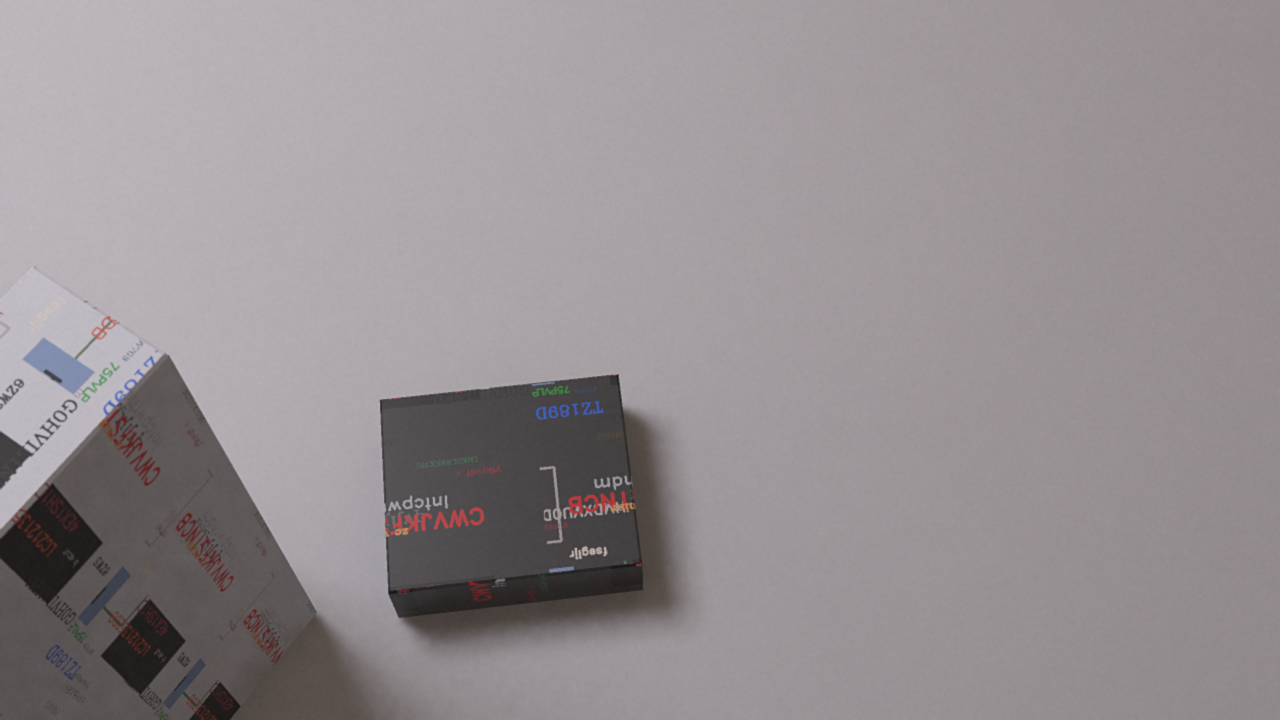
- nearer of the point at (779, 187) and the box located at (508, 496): box located at (508, 496)
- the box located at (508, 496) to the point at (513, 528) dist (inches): 0.4
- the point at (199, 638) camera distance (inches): 16.8
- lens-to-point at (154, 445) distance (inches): 14.0
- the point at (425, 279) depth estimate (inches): 21.6
